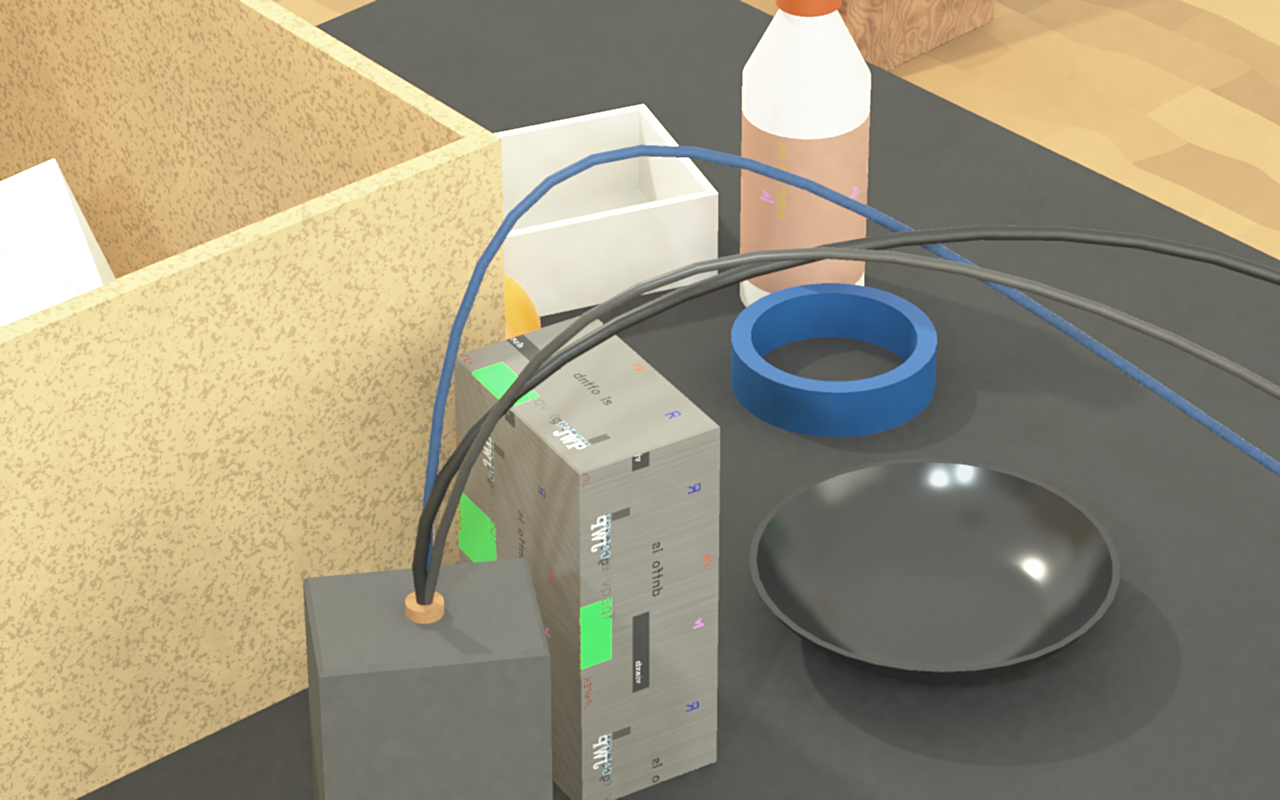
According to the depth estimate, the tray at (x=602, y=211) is 210 cm from the camera.
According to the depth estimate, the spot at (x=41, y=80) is 198 cm from the camera.
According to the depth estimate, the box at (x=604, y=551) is 165 cm from the camera.
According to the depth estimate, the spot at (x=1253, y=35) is 356 cm from the camera.
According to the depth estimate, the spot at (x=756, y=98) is 196 cm from the camera.
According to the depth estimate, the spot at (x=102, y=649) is 169 cm from the camera.
